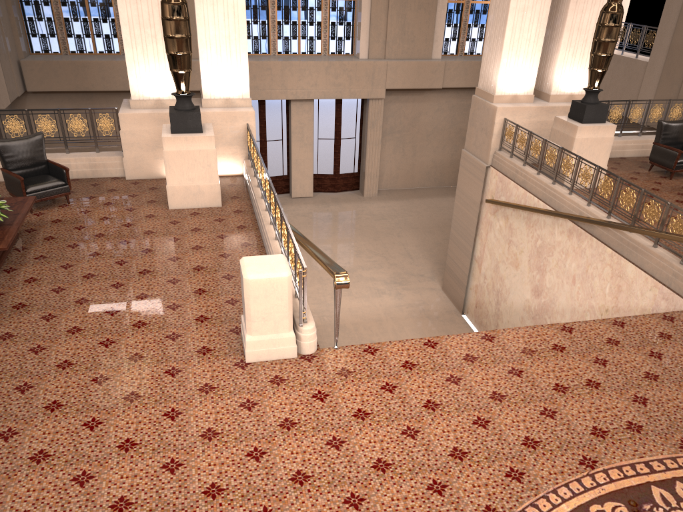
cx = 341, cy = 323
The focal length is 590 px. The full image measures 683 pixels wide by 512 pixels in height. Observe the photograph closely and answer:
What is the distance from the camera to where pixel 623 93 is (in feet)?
45.3

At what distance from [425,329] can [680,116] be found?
6.18 metres

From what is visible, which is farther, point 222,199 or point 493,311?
point 493,311

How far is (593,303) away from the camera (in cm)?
772

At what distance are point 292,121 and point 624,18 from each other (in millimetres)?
8638

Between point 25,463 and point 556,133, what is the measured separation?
8.54 metres

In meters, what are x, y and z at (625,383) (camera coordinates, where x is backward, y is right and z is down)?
(-4.94, 2.39, 0.51)

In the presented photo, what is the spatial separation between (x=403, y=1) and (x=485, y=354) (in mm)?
12836

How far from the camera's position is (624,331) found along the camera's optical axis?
565cm

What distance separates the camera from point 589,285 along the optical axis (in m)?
7.76

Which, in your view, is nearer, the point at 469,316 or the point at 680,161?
the point at 680,161

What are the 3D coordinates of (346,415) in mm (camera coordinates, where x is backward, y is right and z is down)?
(-4476, 38, 703)

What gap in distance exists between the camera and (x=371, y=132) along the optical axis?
53.2 ft

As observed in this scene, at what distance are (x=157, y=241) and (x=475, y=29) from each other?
517 inches

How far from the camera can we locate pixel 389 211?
16.3 meters

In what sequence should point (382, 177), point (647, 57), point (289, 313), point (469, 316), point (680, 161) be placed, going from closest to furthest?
point (289, 313)
point (680, 161)
point (469, 316)
point (647, 57)
point (382, 177)

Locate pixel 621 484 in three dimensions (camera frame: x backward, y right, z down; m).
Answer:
(-3.99, 1.90, 1.09)

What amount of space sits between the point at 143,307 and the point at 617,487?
436 centimetres

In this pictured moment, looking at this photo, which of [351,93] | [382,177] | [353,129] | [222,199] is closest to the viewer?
[222,199]

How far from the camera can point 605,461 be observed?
4.16 m

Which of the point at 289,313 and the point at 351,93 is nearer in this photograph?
the point at 289,313

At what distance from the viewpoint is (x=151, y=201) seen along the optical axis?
8143mm

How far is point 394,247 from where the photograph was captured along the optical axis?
14247 mm
